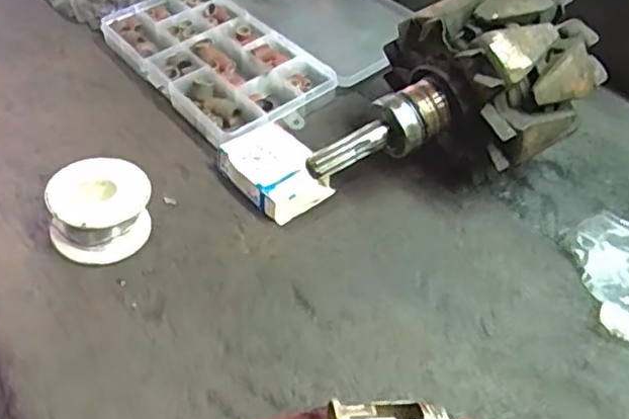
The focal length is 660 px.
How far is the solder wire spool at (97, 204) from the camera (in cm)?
36.0
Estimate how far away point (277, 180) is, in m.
0.387
